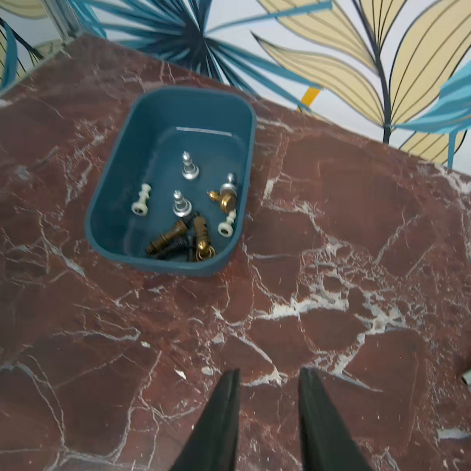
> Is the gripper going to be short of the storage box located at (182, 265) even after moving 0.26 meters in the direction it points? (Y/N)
N
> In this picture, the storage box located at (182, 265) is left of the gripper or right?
Left
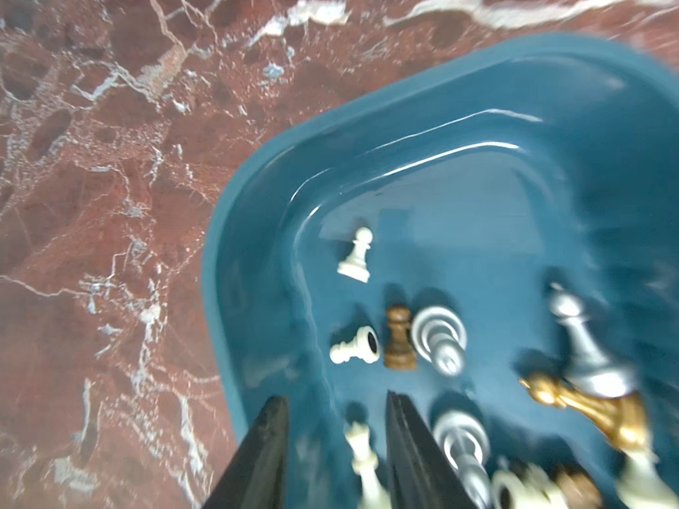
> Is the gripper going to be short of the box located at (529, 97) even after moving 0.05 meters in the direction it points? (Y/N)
Y
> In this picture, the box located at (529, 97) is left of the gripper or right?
Right
